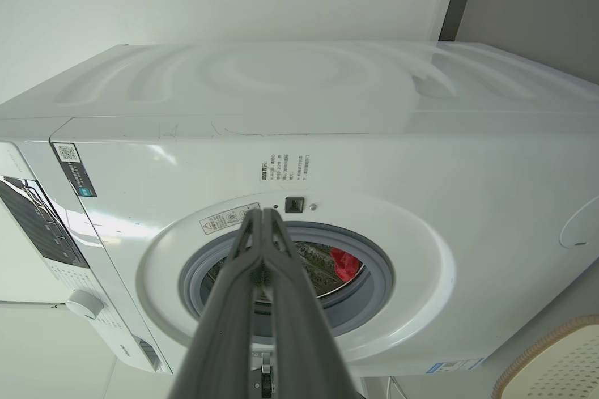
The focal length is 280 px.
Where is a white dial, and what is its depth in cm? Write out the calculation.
Location: (85, 305)
Edge pixels: (70, 295), (99, 313)
Size in pixels = sqrt((99 - 70)^2 + (313 - 295)^2) = 34 px
Physical size ≈ 5.3 cm
Distance from the camera = focal length * physical size / size in pixels = 280 * 5.3 / 34 = 43.6 cm
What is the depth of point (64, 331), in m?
1.238
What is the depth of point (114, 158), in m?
0.273
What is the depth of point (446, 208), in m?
0.310
